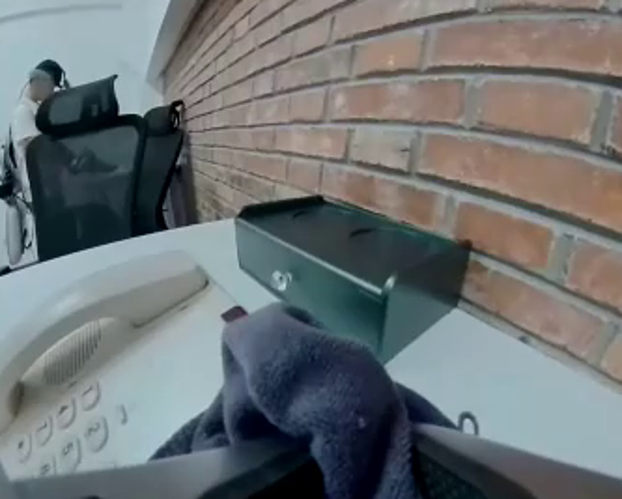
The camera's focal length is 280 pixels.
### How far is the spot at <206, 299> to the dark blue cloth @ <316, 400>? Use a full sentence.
Taking depth into account, the spot at <206, 299> and the dark blue cloth @ <316, 400> are 12.3 cm apart.

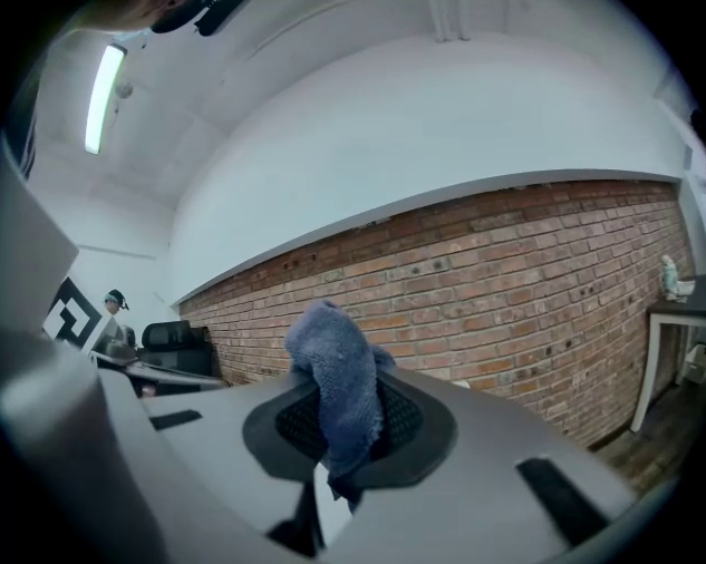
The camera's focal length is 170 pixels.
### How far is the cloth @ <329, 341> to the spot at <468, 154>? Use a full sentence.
Taking depth into account, the cloth @ <329, 341> and the spot at <468, 154> are 72.4 cm apart.

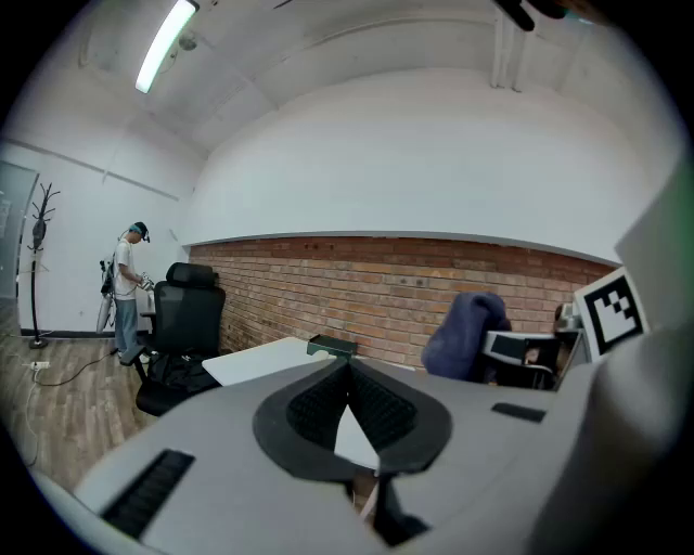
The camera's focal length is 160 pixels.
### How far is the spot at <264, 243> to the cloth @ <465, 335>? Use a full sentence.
Taking depth into account, the spot at <264, 243> and the cloth @ <465, 335> are 144.3 cm apart.

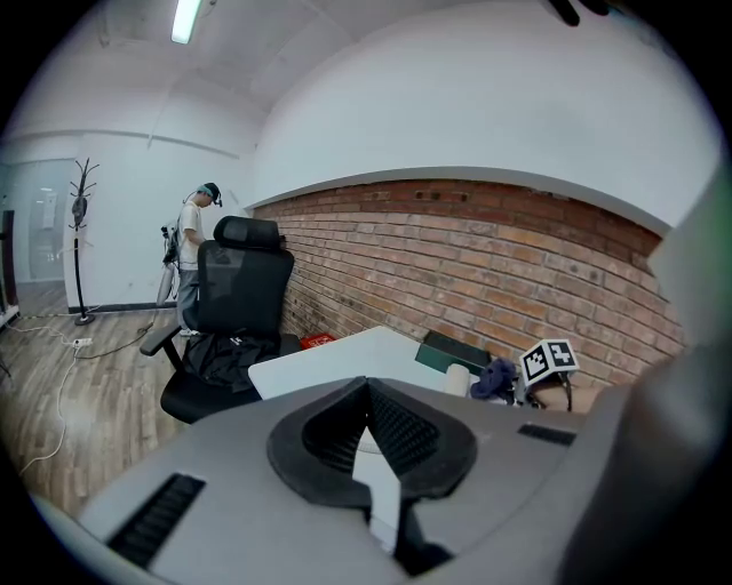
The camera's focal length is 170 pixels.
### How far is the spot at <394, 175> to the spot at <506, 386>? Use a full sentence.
Taking depth into account, the spot at <394, 175> and the spot at <506, 386> are 84.9 cm apart.

